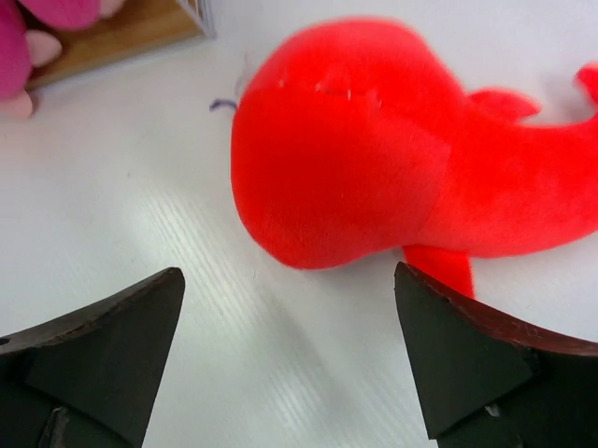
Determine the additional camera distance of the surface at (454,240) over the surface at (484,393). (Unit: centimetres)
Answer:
9.6cm
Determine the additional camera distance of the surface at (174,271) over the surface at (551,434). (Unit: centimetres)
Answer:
8.1cm
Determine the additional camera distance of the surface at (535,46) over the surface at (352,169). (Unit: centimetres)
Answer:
7.0cm
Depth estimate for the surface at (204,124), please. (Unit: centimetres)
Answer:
25.8cm
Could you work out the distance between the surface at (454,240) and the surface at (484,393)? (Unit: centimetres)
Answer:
10.6cm
